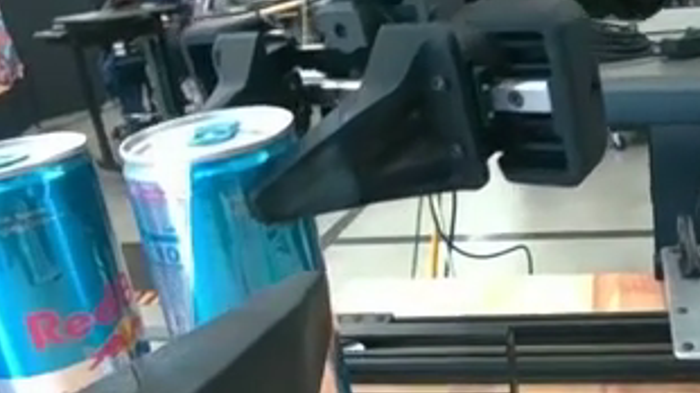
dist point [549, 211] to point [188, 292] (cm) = 285.2
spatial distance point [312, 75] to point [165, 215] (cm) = 9.1
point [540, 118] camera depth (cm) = 23.0
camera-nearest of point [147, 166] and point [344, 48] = point [147, 166]
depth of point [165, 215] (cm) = 22.2
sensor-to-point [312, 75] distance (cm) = 28.6
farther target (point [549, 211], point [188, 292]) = point [549, 211]
